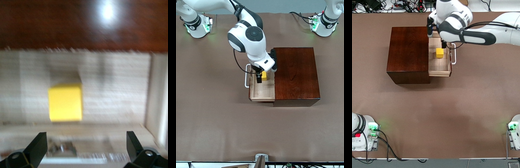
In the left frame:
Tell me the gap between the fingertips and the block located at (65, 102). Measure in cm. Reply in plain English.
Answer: The block located at (65, 102) is located 5.4 centimetres from the end effector's fingertips.
